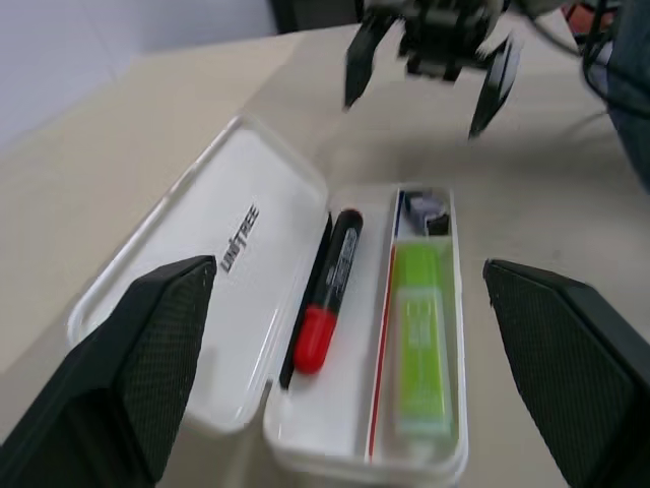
1. Say the depth of the surface at column 234, row 265. Answer in centimetres. No need to be exact. Leave out the unit.
20
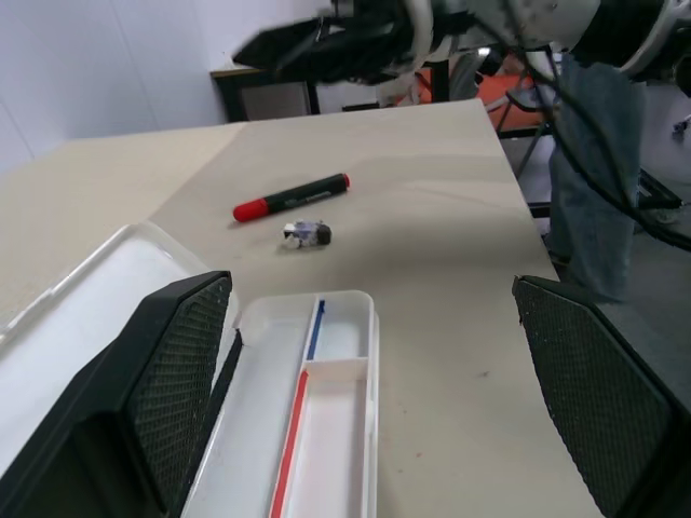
2. Say the depth of the surface at column 314, row 482. Answer in centimetres. No need to be exact. Leave out the unit.
19
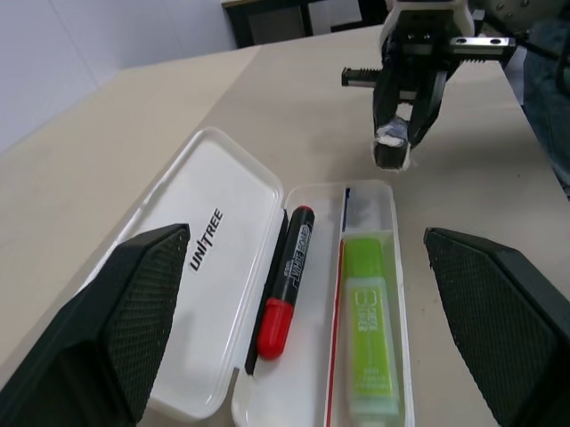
3. Say the depth of the surface at column 245, row 362. Answer in centimetres. No need to be exact. Leave out the unit.
19
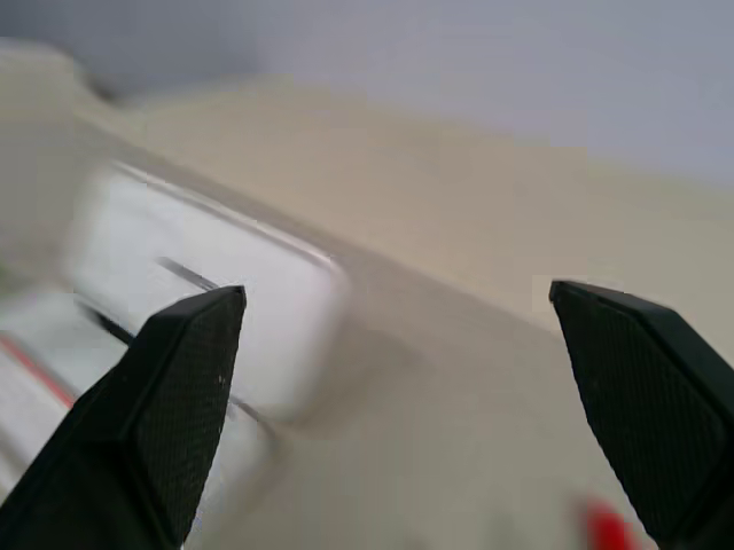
4. Say the depth of the surface at column 632, row 384. Answer in centimetres. No need to be exact. Leave out the unit.
7
